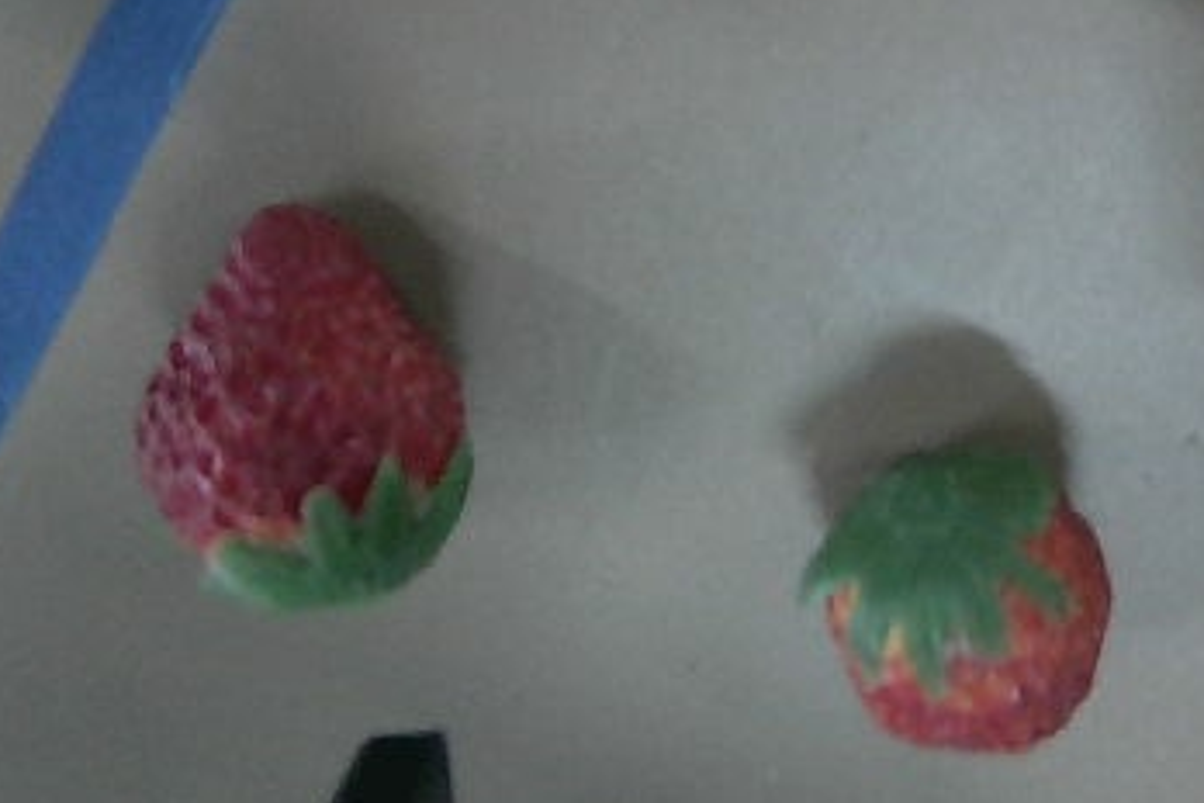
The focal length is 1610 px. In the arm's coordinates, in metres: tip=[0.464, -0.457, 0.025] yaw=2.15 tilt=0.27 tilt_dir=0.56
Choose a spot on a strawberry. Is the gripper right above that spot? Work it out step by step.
Strawberry: at (302, 448)
Going straight down, the gripper lands at: (930, 732)
Error right in the picture ≈ -0.059 m
Error up in the picture ≈ 0.036 m
Picture right, in the arm's axes = (cos(yaw), sin(yaw)) = (cos(2.15), sin(2.15)) = (-0.547, 0.837)
Picture up, in the arm's axes = (-sin(yaw), cos(yaw)) = (-0.837, -0.547)
Move = error right * picture right + error up * picture up = -0.059 * (-0.547, 0.837) + 0.036 * (-0.837, -0.547) = (0.002, -0.069) m
Goal = tip + move = (0.464, -0.457) + (0.002, -0.069) = (0.466, -0.526) m
Distance to move = sqrt(0.002^2 + (-0.069)^2) = 0.069 m
Lined up (within 0.02 m)? 0.069 >= 0.02, so no
